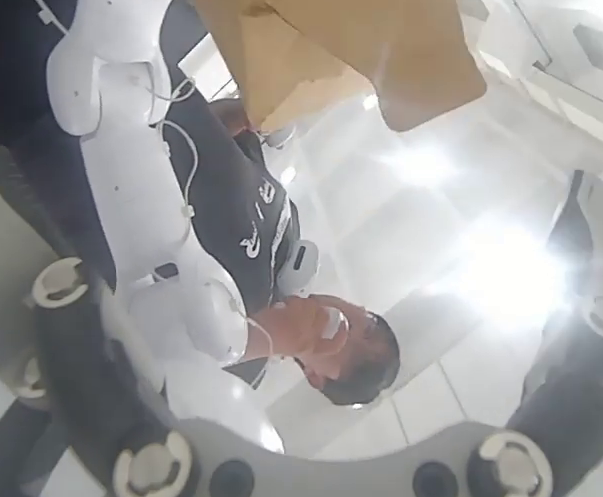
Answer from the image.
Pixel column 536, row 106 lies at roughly 6.18 meters from the camera.
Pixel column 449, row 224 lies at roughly 6.26 meters from the camera.
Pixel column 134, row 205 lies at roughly 0.51 meters from the camera.
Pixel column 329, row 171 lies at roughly 7.58 meters from the camera.
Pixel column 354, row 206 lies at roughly 7.20 meters from the camera.
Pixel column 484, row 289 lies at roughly 5.79 meters from the camera.
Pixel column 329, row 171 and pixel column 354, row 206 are 0.79 meters apart.
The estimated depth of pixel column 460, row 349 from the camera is 5.84 meters.
